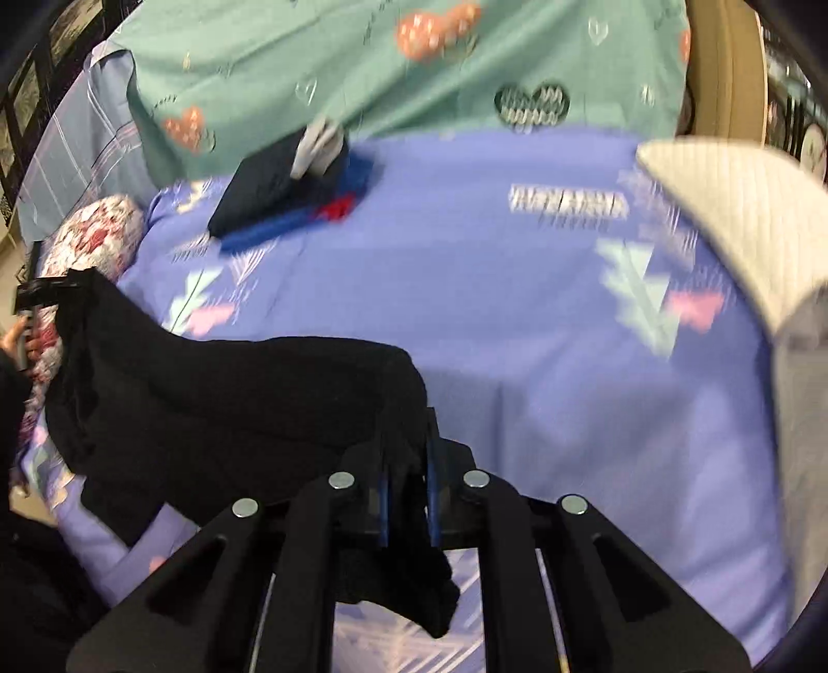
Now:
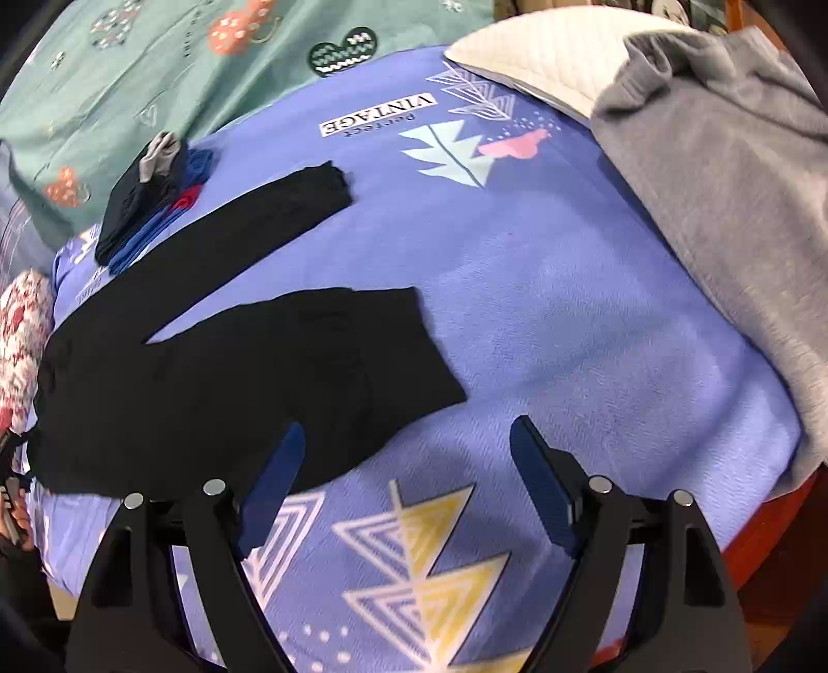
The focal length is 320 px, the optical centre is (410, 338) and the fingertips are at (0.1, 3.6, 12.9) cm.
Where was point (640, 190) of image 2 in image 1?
[783, 419]
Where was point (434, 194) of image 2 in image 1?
[627, 349]
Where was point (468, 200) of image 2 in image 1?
[657, 370]
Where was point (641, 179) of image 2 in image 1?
[789, 411]
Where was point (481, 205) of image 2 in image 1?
[667, 382]
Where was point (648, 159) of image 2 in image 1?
[800, 396]
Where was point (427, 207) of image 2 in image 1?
[620, 364]
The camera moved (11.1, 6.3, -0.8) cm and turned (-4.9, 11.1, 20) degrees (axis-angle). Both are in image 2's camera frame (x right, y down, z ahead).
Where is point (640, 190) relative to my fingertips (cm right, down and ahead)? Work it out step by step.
Same point in image 1: (783, 419)
Lens distortion: too large to triangulate
Depth ≈ 17.6 cm
Right of the camera ≈ 17.5 cm
Down from the camera ≈ -11.2 cm
From the fingertips = (right, down, depth) − fingertips = (17.5, -11.2, 17.6) − (0.1, 3.6, 12.9) = (17.4, -14.8, 4.7) cm
Between the fingers? no
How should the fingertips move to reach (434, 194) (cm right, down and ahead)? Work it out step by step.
Same point in image 1: (627, 349)
Lens distortion: too large to triangulate
Depth ≈ 26.9 cm
Right of the camera ≈ 2.2 cm
Down from the camera ≈ -13.0 cm
From the fingertips = (right, down, depth) − fingertips = (2.2, -13.0, 26.9) − (0.1, 3.6, 12.9) = (2.1, -16.6, 14.0) cm
Between the fingers? no
